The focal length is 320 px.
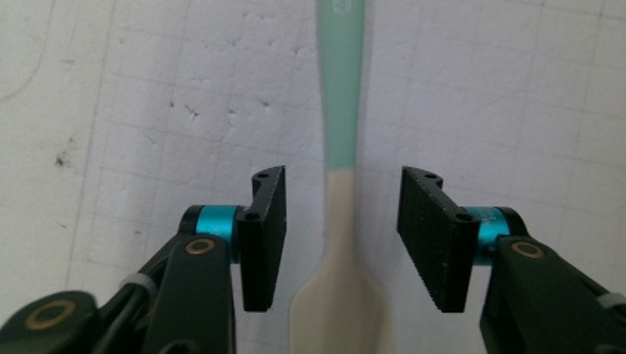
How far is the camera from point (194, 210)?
0.260ft

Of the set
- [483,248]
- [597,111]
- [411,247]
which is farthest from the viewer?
[597,111]

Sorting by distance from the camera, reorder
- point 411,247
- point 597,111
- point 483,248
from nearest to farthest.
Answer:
point 483,248, point 411,247, point 597,111

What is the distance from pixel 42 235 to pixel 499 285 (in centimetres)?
16.8

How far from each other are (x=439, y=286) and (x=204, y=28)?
128mm

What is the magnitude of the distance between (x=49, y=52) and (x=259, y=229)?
0.437 ft

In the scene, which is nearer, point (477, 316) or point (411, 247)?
point (411, 247)

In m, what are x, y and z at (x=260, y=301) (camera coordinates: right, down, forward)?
(-0.012, 0.029, 0.075)

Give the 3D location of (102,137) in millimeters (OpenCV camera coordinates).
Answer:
(-88, -16, 133)

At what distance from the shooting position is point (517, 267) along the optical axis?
0.061m

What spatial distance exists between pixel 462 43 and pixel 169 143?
12.8 cm

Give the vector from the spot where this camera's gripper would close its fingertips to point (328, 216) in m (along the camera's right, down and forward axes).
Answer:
(-0.003, 0.009, 0.019)

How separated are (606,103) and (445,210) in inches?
4.37

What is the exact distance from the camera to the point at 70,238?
0.134 metres

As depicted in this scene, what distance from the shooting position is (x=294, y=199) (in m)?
0.132

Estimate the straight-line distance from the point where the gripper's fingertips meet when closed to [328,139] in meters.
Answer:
0.029

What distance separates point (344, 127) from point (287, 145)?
0.025 metres

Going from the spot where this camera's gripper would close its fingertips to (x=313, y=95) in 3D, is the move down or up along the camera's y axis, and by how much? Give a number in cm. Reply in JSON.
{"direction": "up", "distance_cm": 4.1}

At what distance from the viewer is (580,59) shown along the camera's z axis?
0.130m

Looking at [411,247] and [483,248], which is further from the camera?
[411,247]

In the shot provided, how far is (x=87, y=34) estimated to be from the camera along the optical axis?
0.436 feet

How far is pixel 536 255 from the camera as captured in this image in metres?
0.065

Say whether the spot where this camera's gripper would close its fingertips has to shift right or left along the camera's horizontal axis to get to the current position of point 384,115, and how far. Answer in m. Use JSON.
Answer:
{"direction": "right", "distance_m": 0.020}

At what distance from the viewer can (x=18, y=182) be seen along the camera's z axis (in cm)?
13.4

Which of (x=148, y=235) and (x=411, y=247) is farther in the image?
(x=148, y=235)

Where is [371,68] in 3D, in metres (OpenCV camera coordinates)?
(0.024, -0.044, 0.131)

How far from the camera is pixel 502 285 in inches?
2.52
